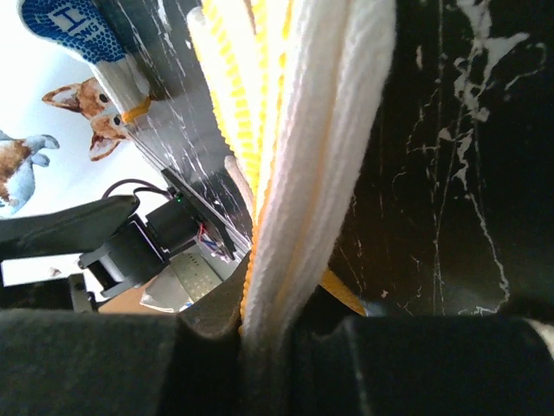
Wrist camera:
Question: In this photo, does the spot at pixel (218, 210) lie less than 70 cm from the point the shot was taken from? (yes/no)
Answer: yes

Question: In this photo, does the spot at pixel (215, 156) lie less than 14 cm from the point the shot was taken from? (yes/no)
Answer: no

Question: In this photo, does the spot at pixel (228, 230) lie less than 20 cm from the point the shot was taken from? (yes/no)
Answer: no

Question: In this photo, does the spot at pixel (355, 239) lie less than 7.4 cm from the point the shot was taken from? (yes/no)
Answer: no

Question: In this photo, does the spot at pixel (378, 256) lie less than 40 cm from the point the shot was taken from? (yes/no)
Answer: yes

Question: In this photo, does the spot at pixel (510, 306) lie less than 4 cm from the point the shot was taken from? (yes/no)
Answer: no

